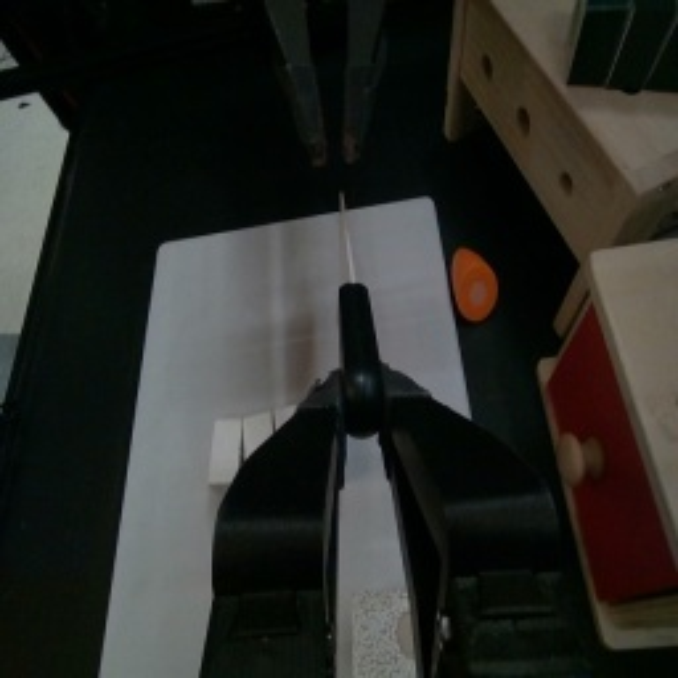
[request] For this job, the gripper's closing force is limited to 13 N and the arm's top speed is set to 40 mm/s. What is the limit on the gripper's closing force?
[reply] The gripper's closing force is limited to 13 N.
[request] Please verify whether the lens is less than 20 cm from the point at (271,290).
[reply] no
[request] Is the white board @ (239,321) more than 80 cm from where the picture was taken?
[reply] no
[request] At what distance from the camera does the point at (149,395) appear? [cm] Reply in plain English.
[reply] That's 35.4 cm.
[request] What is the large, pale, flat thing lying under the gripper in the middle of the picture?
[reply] It is a white board with rounded corners.
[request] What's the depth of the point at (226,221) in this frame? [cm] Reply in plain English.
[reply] Around 42.1 cm.
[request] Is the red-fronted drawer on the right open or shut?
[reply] The red-fronted drawer is shut.
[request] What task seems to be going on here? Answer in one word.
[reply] Cutting
